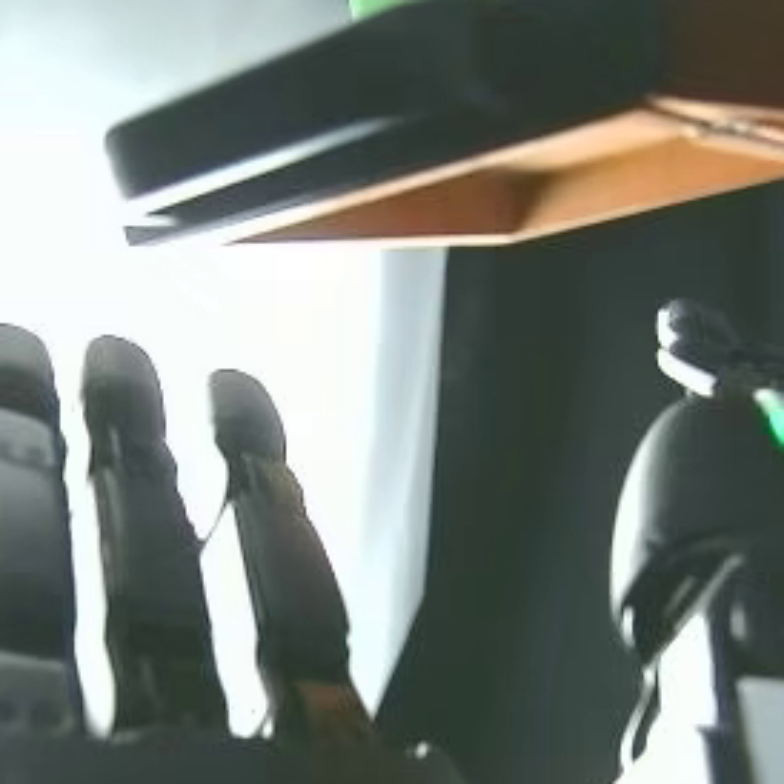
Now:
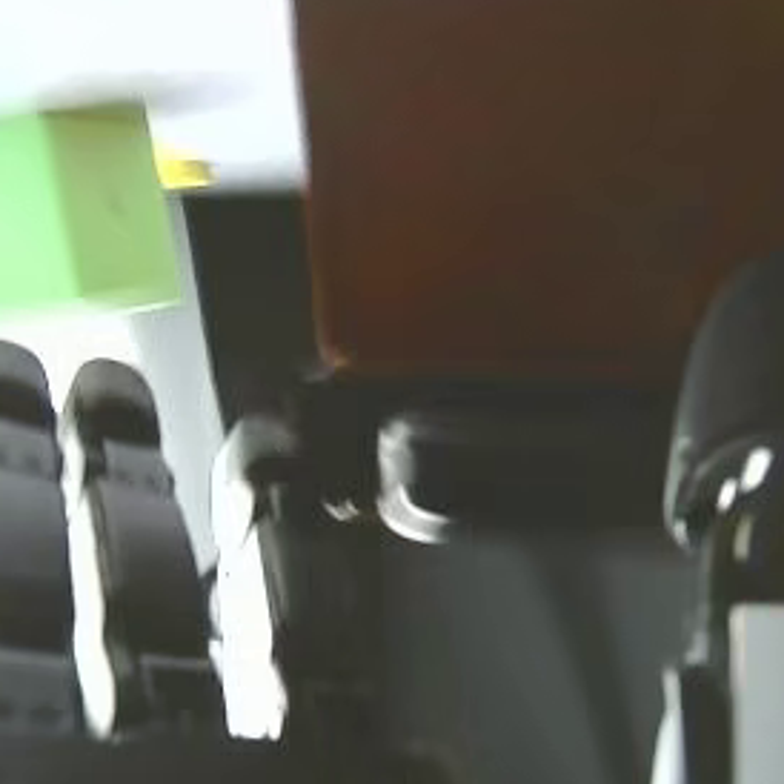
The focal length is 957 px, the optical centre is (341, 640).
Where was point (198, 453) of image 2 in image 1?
[412, 306]
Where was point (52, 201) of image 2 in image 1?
out of view
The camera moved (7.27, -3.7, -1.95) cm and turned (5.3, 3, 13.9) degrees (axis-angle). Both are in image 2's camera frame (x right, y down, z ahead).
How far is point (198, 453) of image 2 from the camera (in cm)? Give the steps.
In image 1: (412, 306)
Lens distortion: small
Without the rotation = (412, 306) rotated by (-5.3, -3, -13.9) degrees = (292, 401)
Disparity in x = 292 - 198 = 94 px
Pixels from centre = 292 - 341 = -49 px
Depth = (focal length * move right - pixels from centre * move ahead) / disparity = (957 * 7.27 - (-49) * (-1.95)) / 94 = (6957.39 - 95.55) / 94 = 6861.84 / 94 = 73.0 cm
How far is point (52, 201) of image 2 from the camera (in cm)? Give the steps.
In image 1: out of view, so can't triangulate
Depth by eye ~ 30.1 cm
